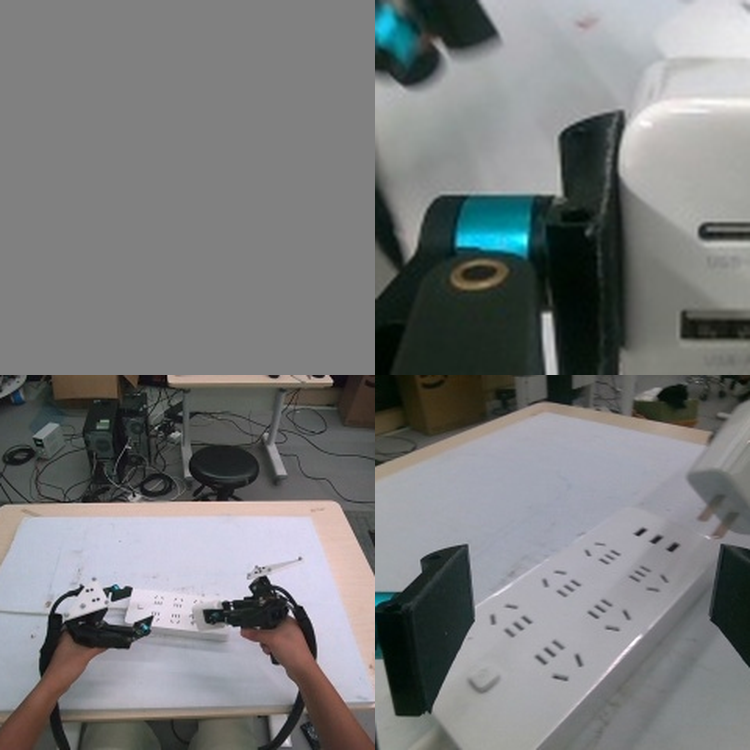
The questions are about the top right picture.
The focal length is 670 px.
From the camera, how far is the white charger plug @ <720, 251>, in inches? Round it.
4 in from the camera.
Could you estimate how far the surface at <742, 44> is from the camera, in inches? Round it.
About 9 in from the camera.
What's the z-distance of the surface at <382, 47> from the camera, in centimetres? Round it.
It's about 18 cm away.
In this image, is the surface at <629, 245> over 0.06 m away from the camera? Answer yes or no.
yes
